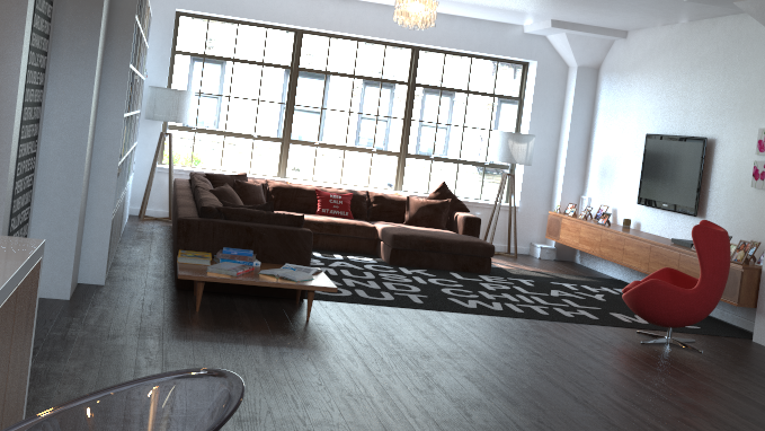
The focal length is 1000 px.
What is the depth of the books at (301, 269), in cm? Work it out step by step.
Edge pixels: (280, 266), (319, 272)
Real size ≈ 30.0 cm
Size in pixels = √((319 - 280)² + (272 - 266)²) = 39 px
Depth = focal length · real size / size in pixels = 1000 · 30.0 / 39 = 769.2 cm
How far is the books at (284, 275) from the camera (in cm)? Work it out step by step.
Edge pixels: (262, 269), (312, 279)
Real size ≈ 37.1 cm
Size in pixels = √((312 - 262)² + (279 - 269)²) = 51 px
Depth = focal length · real size / size in pixels = 1000 · 37.1 / 51 = 727.5 cm
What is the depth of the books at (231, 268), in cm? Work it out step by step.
Edge pixels: (207, 267), (254, 270)
Real size ≈ 33.3 cm
Size in pixels = √((254 - 207)² + (270 - 267)²) = 47 px
Depth = focal length · real size / size in pixels = 1000 · 33.3 / 47 = 708.5 cm
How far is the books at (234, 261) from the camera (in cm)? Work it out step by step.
Edge pixels: (215, 257), (260, 263)
Real size ≈ 34.2 cm
Size in pixels = √((260 - 215)² + (263 - 257)²) = 45 px
Depth = focal length · real size / size in pixels = 1000 · 34.2 / 45 = 760.0 cm
